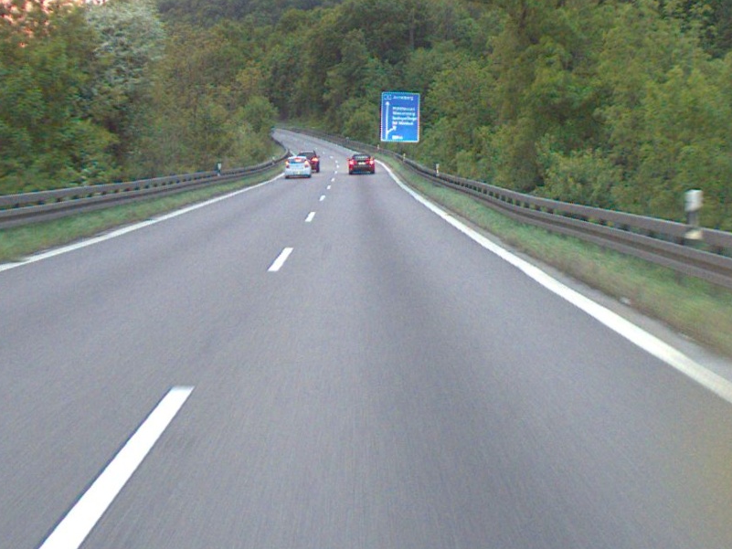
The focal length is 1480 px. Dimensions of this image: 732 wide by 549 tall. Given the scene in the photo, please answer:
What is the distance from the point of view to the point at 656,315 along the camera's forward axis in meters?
16.3

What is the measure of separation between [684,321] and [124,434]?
7.86 metres

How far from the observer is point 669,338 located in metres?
14.3

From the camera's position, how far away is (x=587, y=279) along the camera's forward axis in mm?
21161

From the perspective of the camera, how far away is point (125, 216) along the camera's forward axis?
38.5 metres

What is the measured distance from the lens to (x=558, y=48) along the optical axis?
7420 centimetres

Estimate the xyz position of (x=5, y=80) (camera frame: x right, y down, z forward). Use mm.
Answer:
(-12983, -6658, 53077)

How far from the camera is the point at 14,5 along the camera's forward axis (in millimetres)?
53806

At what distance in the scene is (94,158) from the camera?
52312 millimetres

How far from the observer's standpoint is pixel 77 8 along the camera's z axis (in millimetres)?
56233

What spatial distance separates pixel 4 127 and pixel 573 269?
32.1m

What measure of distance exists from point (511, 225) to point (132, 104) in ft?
97.7

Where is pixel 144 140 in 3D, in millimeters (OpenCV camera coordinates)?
(-10266, -5937, 68498)

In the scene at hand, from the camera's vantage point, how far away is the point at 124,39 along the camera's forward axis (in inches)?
2306

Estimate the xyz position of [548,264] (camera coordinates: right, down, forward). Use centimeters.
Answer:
(302, -16, 2428)
